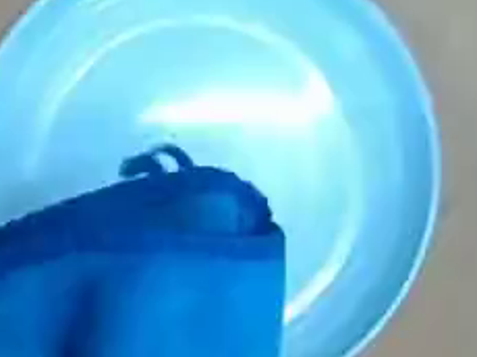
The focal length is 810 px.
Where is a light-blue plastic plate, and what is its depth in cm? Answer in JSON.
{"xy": [222, 48], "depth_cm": 34.2}
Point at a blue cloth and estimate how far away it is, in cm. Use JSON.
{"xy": [94, 341], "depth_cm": 14.2}
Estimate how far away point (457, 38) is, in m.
0.354
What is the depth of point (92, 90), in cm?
34.3
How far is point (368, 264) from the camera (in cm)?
35.1
